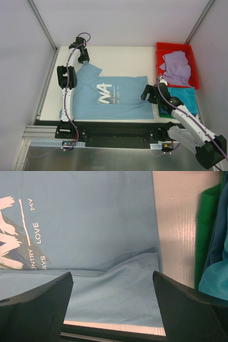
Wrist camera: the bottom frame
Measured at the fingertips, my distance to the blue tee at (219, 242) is 0.128 m.
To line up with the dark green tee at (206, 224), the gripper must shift right.
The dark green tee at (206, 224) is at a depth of 0.181 m.
